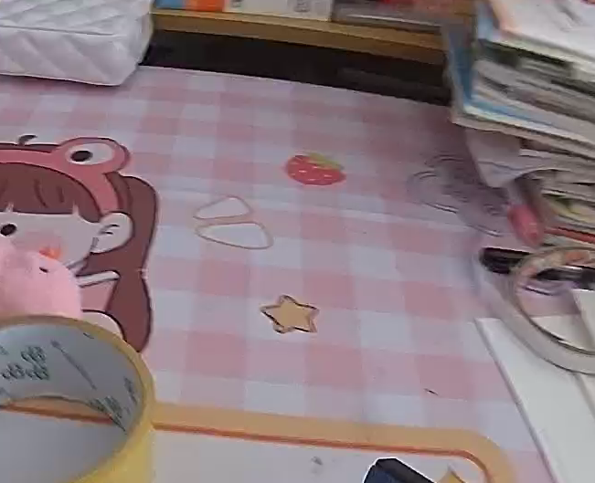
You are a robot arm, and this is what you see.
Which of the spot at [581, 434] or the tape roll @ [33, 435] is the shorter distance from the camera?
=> The tape roll @ [33, 435] is closer.
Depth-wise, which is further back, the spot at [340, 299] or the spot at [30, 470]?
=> the spot at [340, 299]
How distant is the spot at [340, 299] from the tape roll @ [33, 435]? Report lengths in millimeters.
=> approx 159 mm
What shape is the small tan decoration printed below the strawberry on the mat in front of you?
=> A five-pointed star
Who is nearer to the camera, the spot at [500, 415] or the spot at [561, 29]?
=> The spot at [500, 415] is the nearer one.
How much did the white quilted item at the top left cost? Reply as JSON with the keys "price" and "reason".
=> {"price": null, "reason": "I can't tell what it cost from the photo; no price is visible."}
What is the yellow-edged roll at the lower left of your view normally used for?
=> Sticking or sealing things
